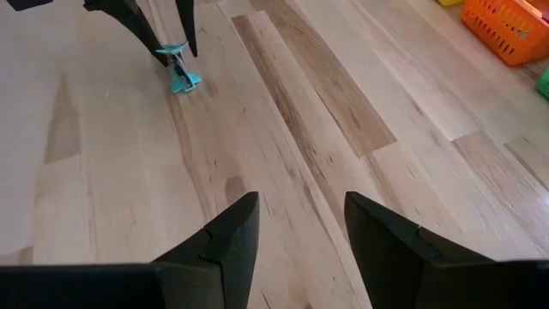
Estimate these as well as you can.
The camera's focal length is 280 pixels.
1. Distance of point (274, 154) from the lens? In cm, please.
24.8 centimeters
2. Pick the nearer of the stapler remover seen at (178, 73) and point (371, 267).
Point (371, 267)
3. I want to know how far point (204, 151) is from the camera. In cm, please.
24.9 centimeters
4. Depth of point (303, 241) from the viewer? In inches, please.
8.3 inches
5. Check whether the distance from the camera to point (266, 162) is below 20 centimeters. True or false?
False
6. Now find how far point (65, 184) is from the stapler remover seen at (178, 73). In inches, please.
5.6 inches
